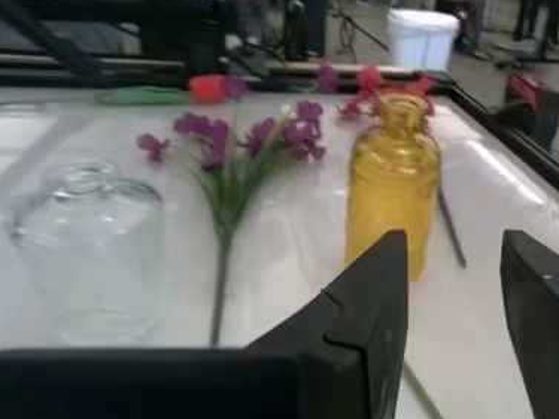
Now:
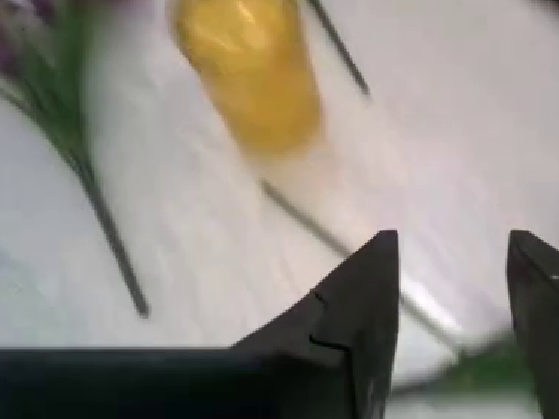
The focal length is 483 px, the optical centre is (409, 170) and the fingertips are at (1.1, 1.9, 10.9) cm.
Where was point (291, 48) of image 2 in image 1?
[425, 189]
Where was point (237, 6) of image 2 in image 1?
[400, 148]
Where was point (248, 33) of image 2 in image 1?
[401, 160]
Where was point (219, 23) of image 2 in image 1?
[384, 149]
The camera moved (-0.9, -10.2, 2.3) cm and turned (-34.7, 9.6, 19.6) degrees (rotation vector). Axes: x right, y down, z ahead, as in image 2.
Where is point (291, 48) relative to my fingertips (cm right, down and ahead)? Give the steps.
Match in image 1: (425, 189)
Lens distortion: small
With the camera's turn undone = (425, 189) rotated by (34.7, -9.6, -19.6) degrees = (287, -125)
Parallax in y = -125 - 48 = -173 px
Pixels from centre = -125 - 170 = -295 px
Depth = (focal length * move down - pixels from centre * move ahead) / parallax = (483 * (-10.2) - (-295) * 2.3) / (-173) = (-4926.6 - (-678.5)) / (-173) = -4248.1 / (-173) = 24.6 cm
Right of the camera = (x - centre x) * depth / focal length = (291 - 409) * 24.6 / 483 = -6.0 cm
Down from the camera = (y - centre y) * depth / focal length = (48 - 170) * 24.6 / 483 = -6.2 cm
Offset = (right, down, depth) - fingertips = (-6.0, -6.2, 24.6) - (1.1, 1.9, 10.9) = (-7.1, -8.1, 13.7) cm
Is that point where the fingertips would close? no
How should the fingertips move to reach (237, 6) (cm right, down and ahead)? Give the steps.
Match in image 1: (400, 148)
Lens distortion: small
With the camera's turn undone = (400, 148) rotated by (34.7, -9.6, -19.6) degrees = (235, -173)
Parallax in y = -173 - 6 = -179 px
Pixels from centre = -173 - 170 = -343 px
Depth = (focal length * move down - pixels from centre * move ahead) / parallax = (483 * (-10.2) - (-343) * 2.3) / (-179) = (-4926.6 - (-788.9)) / (-179) = -4137.7 / (-179) = 23.1 cm
Right of the camera = (x - centre x) * depth / focal length = (237 - 409) * 23.1 / 483 = -8.2 cm
Down from the camera = (y - centre y) * depth / focal length = (6 - 170) * 23.1 / 483 = -7.8 cm
Offset = (right, down, depth) - fingertips = (-8.2, -7.8, 23.1) - (1.1, 1.9, 10.9) = (-9.3, -9.7, 12.2) cm
Is that point where the fingertips would close? no
